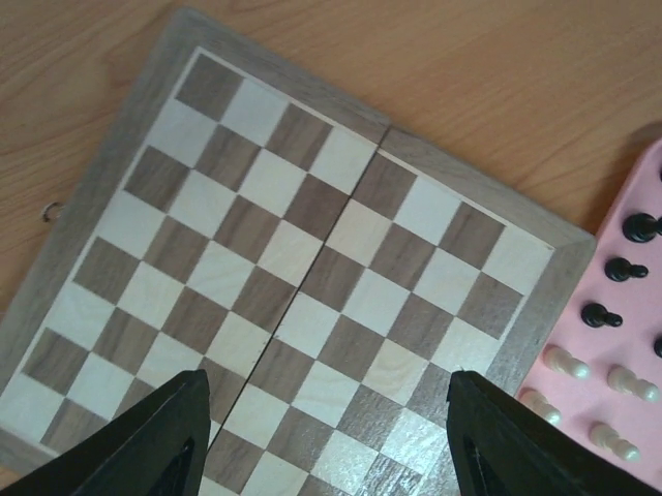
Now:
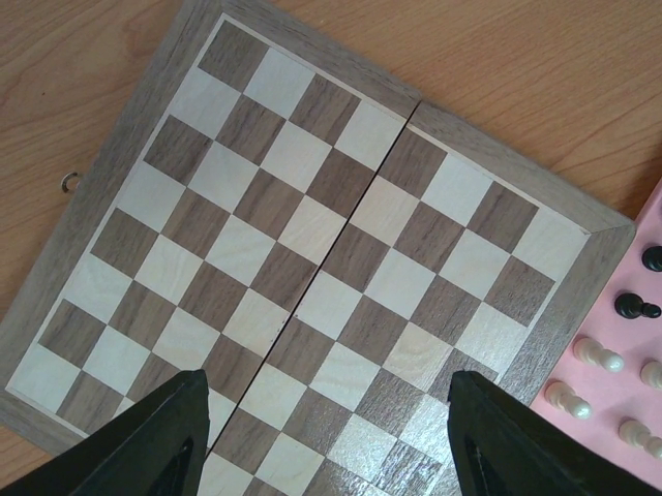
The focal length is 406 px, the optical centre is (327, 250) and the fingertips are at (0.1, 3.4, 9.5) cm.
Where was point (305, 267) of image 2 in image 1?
[284, 289]
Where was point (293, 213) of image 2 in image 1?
[271, 237]
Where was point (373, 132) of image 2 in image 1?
[346, 157]
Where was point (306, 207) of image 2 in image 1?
[284, 231]
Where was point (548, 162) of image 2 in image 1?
[513, 182]
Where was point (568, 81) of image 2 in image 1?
[530, 103]
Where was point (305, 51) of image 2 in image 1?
[278, 81]
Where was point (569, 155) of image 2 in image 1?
[532, 174]
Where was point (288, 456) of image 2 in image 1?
[272, 474]
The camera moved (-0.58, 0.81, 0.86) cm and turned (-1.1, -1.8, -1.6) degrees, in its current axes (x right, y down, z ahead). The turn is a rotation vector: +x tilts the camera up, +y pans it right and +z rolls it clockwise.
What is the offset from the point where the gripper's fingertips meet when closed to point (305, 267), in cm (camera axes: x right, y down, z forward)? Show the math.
Same point in image 1: (284, 289)
Lens distortion: small
With the camera's turn undone = (284, 289) rotated by (1.1, 1.8, 1.6) degrees = (296, 280)
Disparity in y = 280 - 267 = 13 px
Pixels from centre = 280 - 250 = 30 px
Depth = (focal length * move down - pixels from centre * move ahead) / disparity = (406 * 0.81 - 30 * 0.86) / 13 = (328.86 - 25.8) / 13 = 303.06 / 13 = 23.3 cm
Right of the camera = (x - centre x) * depth / focal length = (305 - 327) * 23.3 / 406 = -1.3 cm
Down from the camera = (y - centre y) * depth / focal length = (267 - 250) * 23.3 / 406 = 1.0 cm
From the fingertips = (right, down, depth) - fingertips = (-1.3, 1.0, 23.3) - (0.1, 3.4, 9.5) = (-1.4, -2.4, 13.8) cm
Would closing now pinch that exact spot? no
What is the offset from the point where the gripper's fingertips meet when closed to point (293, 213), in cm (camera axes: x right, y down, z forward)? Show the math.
Same point in image 1: (271, 237)
Lens distortion: small
With the camera's turn undone = (271, 237) rotated by (1.1, 1.8, 1.6) degrees = (284, 228)
Disparity in y = 228 - 213 = 15 px
Pixels from centre = 228 - 250 = -22 px
Depth = (focal length * move down - pixels from centre * move ahead) / disparity = (406 * 0.81 - (-22) * 0.86) / 15 = (328.86 - (-18.92)) / 15 = 347.78 / 15 = 23.2 cm
Right of the camera = (x - centre x) * depth / focal length = (293 - 327) * 23.2 / 406 = -1.9 cm
Down from the camera = (y - centre y) * depth / focal length = (213 - 250) * 23.2 / 406 = -2.1 cm
From the fingertips = (right, down, depth) - fingertips = (-1.9, -2.1, 23.2) - (0.1, 3.4, 9.5) = (-2.0, -5.5, 13.7) cm
Would closing now pinch that exact spot? no
